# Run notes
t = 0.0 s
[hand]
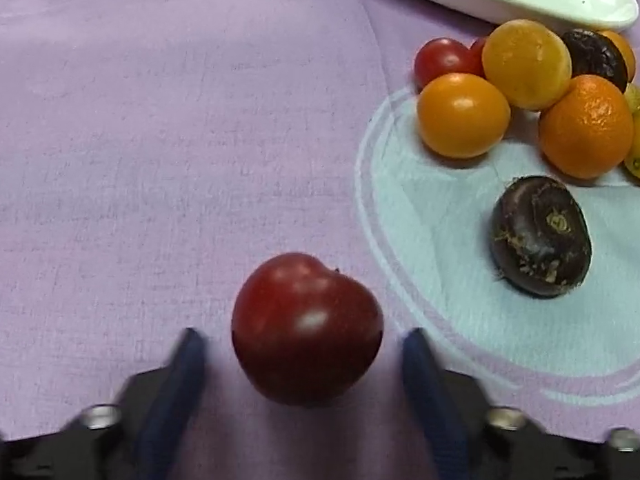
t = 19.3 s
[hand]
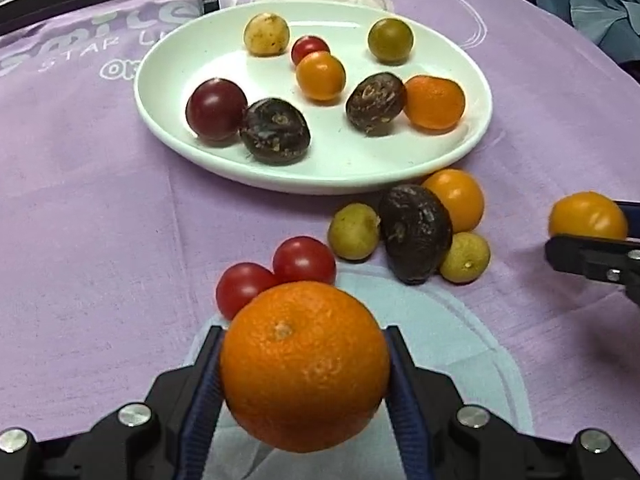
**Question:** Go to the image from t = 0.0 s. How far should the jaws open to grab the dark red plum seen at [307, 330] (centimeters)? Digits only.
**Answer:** 3.7

